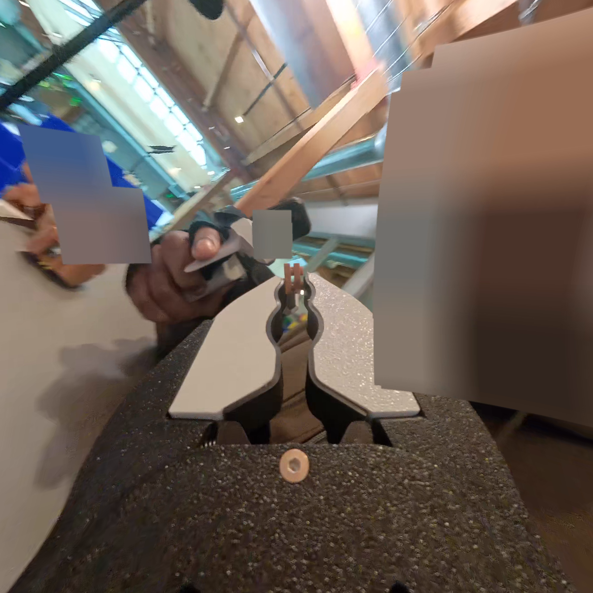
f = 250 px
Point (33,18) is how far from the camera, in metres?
about 4.193 m

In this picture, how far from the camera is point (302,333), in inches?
about 14.6 in

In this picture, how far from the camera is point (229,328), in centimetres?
about 9.0 cm

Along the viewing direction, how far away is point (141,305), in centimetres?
about 21.2 cm

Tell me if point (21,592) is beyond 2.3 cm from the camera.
yep

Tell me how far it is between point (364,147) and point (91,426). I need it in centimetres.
about 267.5 cm

